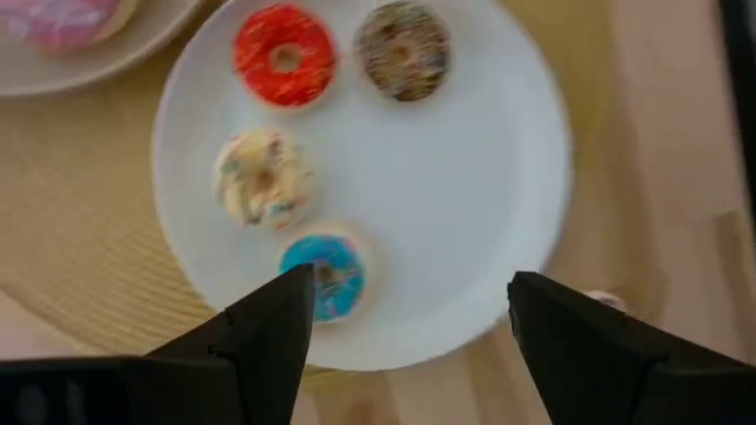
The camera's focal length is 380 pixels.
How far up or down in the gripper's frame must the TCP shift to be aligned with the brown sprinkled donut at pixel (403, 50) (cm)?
Up: 6.8 cm.
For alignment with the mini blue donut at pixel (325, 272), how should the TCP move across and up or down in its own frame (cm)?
Left: 3.7 cm, down: 3.1 cm.
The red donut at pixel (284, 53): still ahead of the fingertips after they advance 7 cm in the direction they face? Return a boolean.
True
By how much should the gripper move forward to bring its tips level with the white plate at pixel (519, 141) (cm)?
9.0 cm.
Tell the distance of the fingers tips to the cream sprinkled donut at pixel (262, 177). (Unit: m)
0.098 m.
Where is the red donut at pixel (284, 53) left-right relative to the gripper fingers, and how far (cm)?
Left: 5.4 cm.
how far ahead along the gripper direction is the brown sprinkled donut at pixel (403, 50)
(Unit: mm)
101 mm.
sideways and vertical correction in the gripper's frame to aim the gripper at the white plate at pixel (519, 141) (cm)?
Right: 5.6 cm, up: 2.7 cm.
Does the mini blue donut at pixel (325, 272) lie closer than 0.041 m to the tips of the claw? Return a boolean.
False
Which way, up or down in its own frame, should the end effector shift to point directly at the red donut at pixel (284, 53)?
Up.
